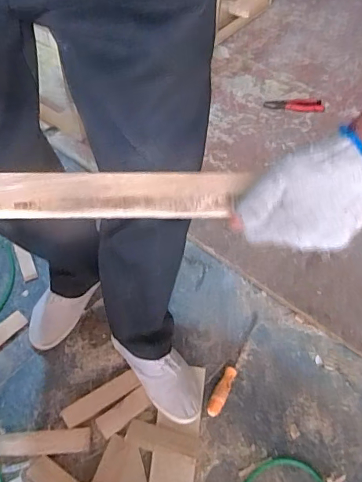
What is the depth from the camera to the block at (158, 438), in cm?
78.5
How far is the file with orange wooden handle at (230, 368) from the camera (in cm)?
88.8
